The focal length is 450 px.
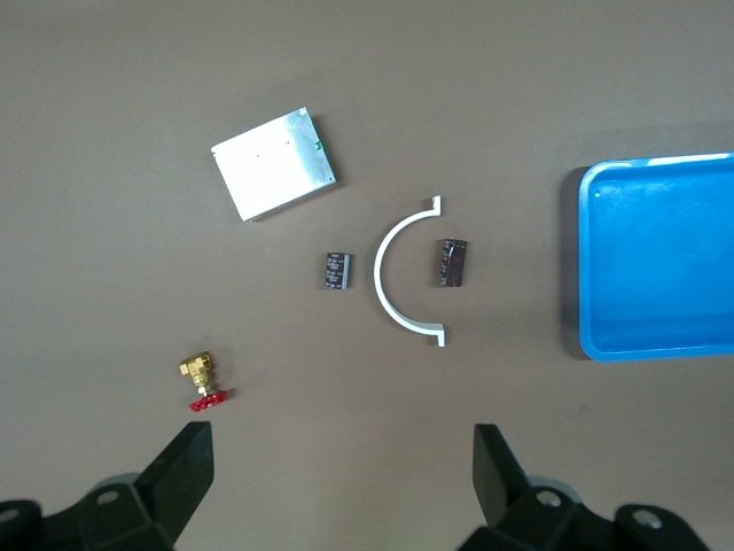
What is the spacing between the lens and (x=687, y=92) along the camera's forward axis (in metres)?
0.574

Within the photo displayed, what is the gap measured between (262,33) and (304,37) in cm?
5.5

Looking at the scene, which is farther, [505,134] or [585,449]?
[585,449]

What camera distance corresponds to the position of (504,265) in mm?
609

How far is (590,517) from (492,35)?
60.2 cm

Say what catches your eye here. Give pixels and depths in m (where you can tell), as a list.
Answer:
- curved white plastic half-ring [379, 272]
- shallow bright blue plastic tray [656, 266]: 0.603 m

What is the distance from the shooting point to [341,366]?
63.1 cm

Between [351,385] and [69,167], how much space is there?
0.488 meters

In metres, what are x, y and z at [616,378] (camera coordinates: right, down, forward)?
(0.350, 0.139, 0.628)

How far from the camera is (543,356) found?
0.626 meters

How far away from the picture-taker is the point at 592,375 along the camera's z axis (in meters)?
0.629

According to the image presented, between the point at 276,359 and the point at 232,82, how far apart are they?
14.94 inches

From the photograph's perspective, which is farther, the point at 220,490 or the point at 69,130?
the point at 220,490

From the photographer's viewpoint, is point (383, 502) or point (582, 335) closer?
point (582, 335)

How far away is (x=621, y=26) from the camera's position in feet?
1.851

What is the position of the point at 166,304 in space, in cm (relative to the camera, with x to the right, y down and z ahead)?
(-28.6, 3.4, 62.2)

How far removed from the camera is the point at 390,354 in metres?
0.628

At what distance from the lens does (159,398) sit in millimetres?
642
